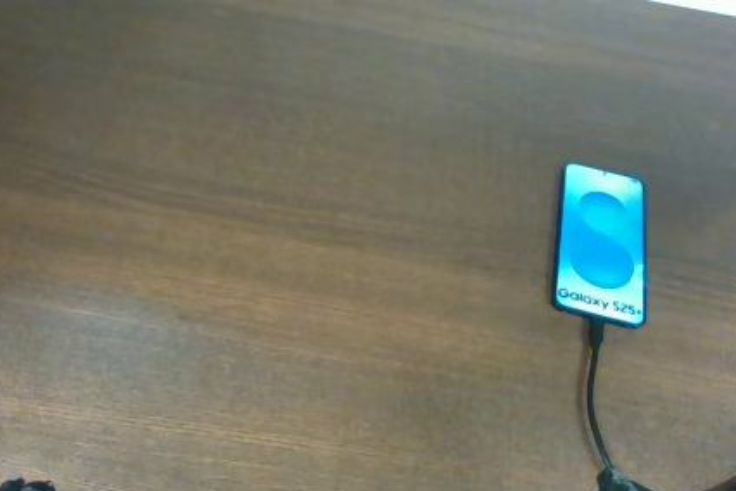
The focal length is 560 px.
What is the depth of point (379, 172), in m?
0.50
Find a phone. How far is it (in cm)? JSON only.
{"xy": [600, 291], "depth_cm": 45.7}
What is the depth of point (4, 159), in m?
0.47
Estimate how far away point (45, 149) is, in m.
0.47
